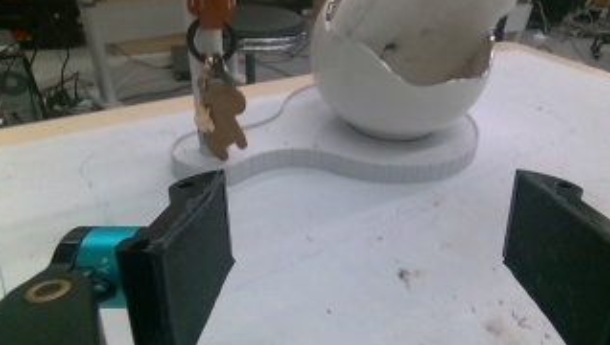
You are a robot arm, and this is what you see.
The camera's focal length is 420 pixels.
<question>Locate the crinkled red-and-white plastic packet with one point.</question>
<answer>Crinkled red-and-white plastic packet not visible.</answer>
<question>How far off is the spot at pixel x=2, y=50 from the spot at pixel x=451, y=135 (millimetres)? A rough figure will do. Leave out the unit.</question>
<answer>1501</answer>
<question>Is a small brown bear-shaped charm visible?</question>
<answer>Yes.</answer>
